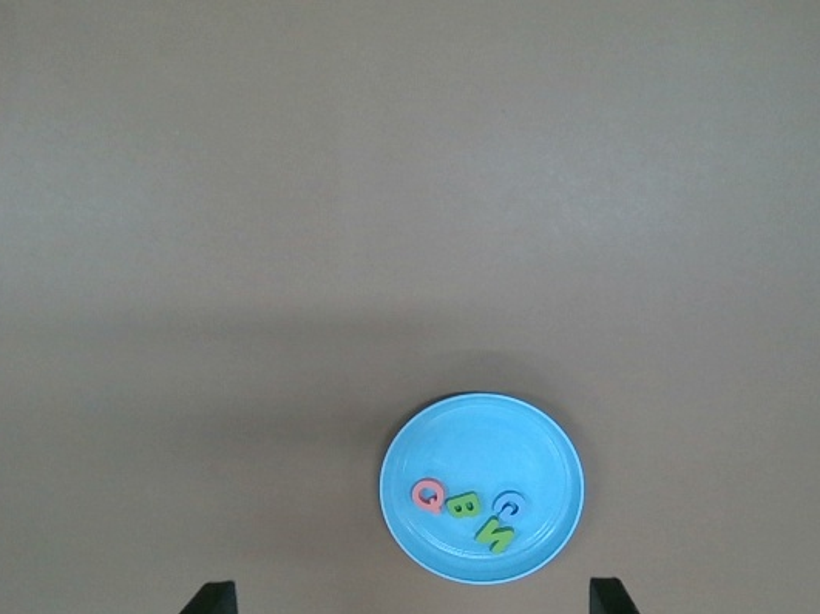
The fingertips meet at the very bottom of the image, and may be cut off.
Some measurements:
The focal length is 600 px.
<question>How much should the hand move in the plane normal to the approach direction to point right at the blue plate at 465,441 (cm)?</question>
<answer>Go 3 cm to the right and 6 cm down.</answer>
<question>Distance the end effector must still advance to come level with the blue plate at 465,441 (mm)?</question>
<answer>423 mm or so.</answer>
